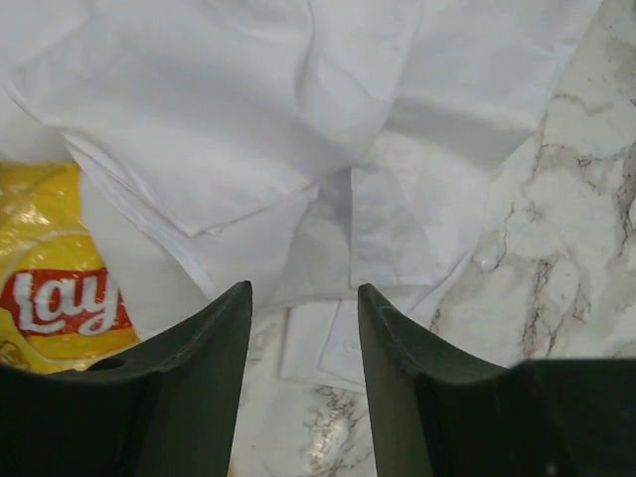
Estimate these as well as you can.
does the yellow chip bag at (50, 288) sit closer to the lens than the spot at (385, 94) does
yes
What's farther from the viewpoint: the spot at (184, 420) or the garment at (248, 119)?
the garment at (248, 119)
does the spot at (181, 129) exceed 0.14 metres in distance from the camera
yes
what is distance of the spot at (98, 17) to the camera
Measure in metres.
approximately 0.201 metres
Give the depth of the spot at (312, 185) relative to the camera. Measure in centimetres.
approximately 25.7 centimetres
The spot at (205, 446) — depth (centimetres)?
approximately 9.0 centimetres
